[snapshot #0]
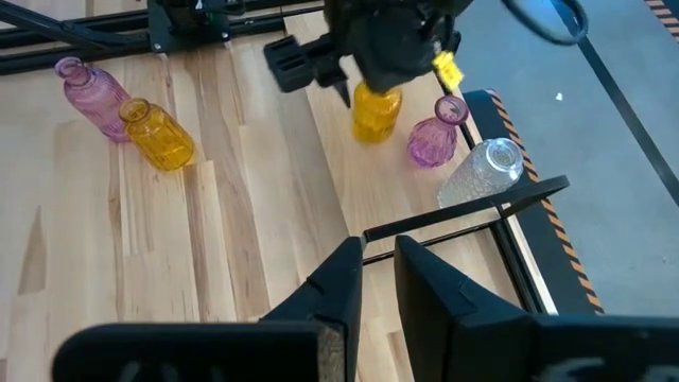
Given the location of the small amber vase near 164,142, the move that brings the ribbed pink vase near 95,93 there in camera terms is 7.6 centimetres right, 5.9 centimetres down and 2.0 centimetres forward.
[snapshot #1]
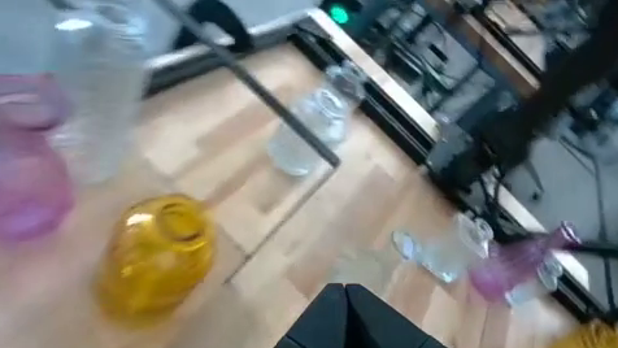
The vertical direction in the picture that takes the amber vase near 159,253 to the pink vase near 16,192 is up.
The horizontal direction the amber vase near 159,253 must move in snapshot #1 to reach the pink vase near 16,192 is left.
